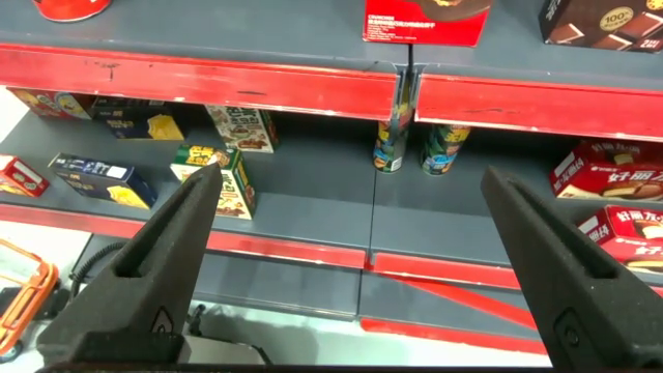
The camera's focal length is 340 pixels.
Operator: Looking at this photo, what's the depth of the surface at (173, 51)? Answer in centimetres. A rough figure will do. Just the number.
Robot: 29
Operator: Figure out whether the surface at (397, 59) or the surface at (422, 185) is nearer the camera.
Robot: surface at (397, 59)
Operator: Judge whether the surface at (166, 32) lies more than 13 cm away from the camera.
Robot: yes
